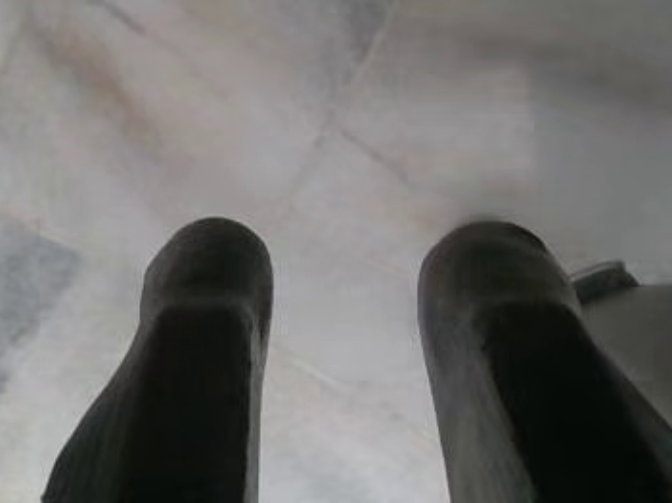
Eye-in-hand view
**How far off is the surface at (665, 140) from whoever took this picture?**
Around 59cm.

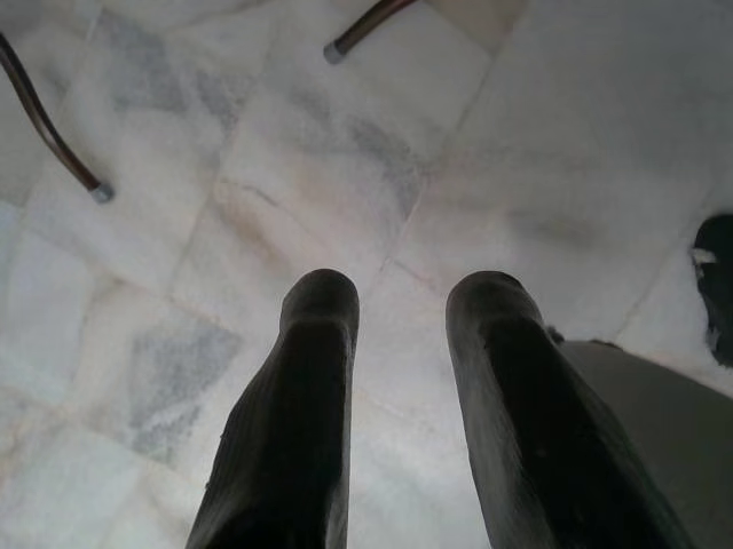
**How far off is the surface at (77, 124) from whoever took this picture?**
Around 67cm.

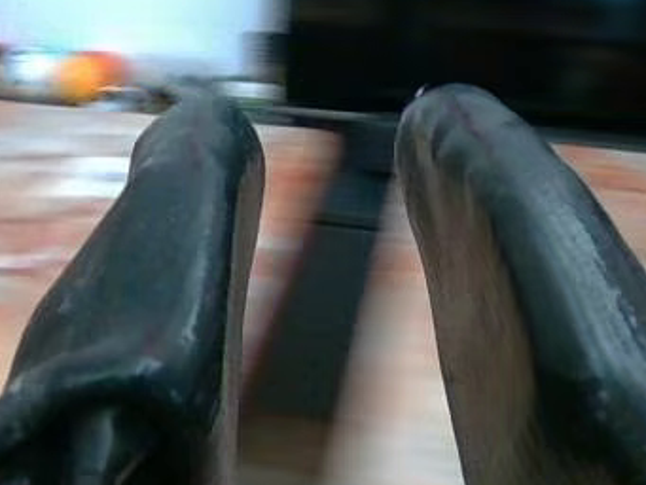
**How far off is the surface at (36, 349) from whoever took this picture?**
Around 7cm.

